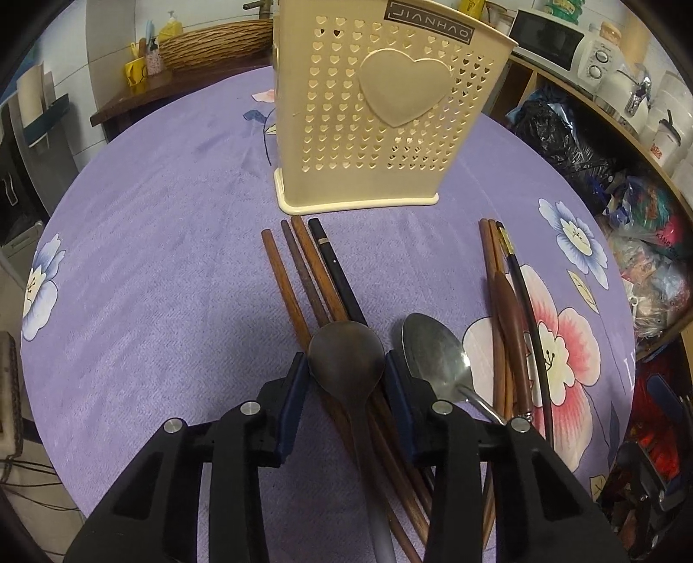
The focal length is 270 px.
Q: How far does the camera sit from the steel spoon @ [433, 351]?
A: 12 centimetres B: 3 centimetres C: 1 centimetre D: 6 centimetres
A: A
Q: Give the 3D distance separating the cream perforated utensil holder @ [373, 117] and the dark spoon @ [347, 360].
A: 22 centimetres B: 13 centimetres
A: B
Q: Is the dark spoon @ [347, 360] or is the purple flowered cloth @ [152, 260] the farther one from the camera?
A: the dark spoon B: the purple flowered cloth
A: B
